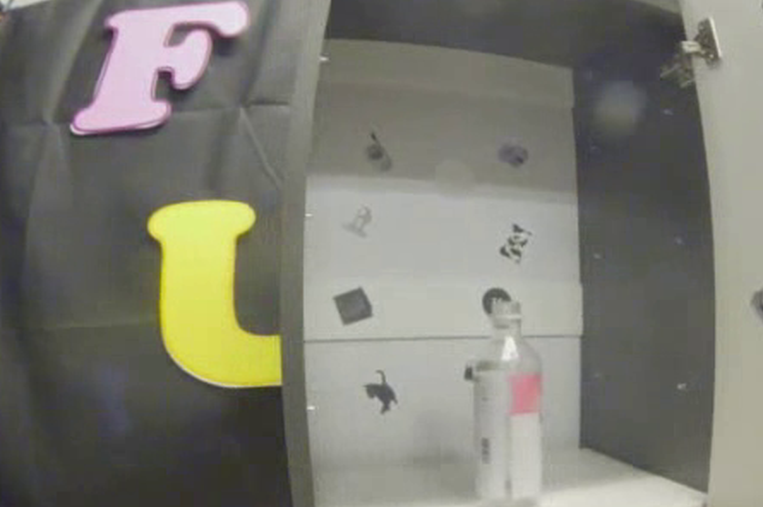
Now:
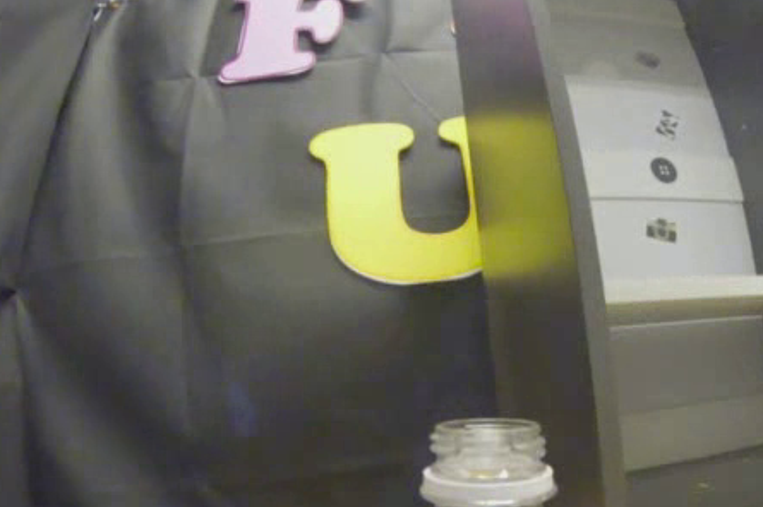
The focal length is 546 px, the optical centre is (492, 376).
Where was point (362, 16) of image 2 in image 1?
[233, 54]
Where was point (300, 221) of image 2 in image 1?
[135, 310]
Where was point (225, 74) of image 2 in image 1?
[78, 123]
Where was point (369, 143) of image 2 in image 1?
[207, 223]
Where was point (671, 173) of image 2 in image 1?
[506, 305]
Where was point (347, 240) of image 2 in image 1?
[176, 335]
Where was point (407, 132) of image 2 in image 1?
[248, 213]
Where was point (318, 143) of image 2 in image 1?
[156, 220]
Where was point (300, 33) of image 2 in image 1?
[161, 75]
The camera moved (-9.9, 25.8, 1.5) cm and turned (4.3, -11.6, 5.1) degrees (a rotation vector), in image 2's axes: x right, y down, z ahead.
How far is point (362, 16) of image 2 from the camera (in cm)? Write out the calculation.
Match in image 1: (233, 54)
Lens distortion: too large to triangulate
Depth by eye ≈ 82.6 cm
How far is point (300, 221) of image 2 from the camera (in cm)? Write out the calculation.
Match in image 1: (135, 310)
Lens distortion: too large to triangulate
Depth by eye ≈ 76.6 cm
